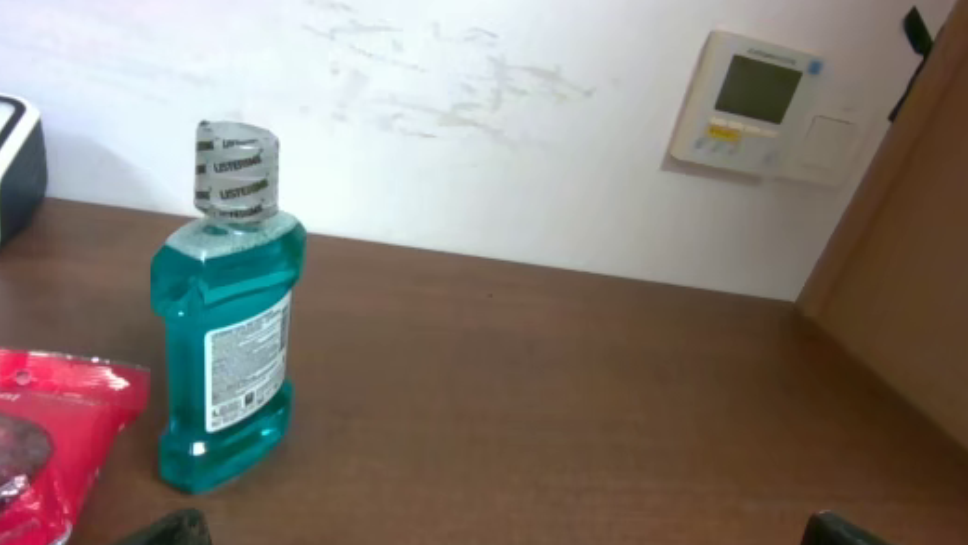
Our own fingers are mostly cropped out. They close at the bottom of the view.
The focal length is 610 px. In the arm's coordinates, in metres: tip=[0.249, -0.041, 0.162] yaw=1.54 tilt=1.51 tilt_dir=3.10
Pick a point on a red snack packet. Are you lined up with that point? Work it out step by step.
Red snack packet: at (21, 413)
Spot straight below the gripper: below the picture
Error right in the picture: about -0.193 m
Error up in the picture: about 0.147 m
Picture right, in the arm's axes = (cos(yaw), sin(yaw)) = (cos(1.54), sin(1.54)) = (0.031, 1.000)
Picture up, in the arm's axes = (-sin(yaw), cos(yaw)) = (-1.000, 0.031)
Move = error right * picture right + error up * picture up = -0.193 * (0.031, 1.000) + 0.147 * (-1.000, 0.031) = (-0.153, -0.188) m
New position = tip + move = (0.249, -0.041) + (-0.153, -0.188) = (0.096, -0.229) m
Distance to move = sqrt((-0.153)^2 + (-0.188)^2) = 0.242 m
Lined up (within 0.02 m)? 0.242 >= 0.02, so no
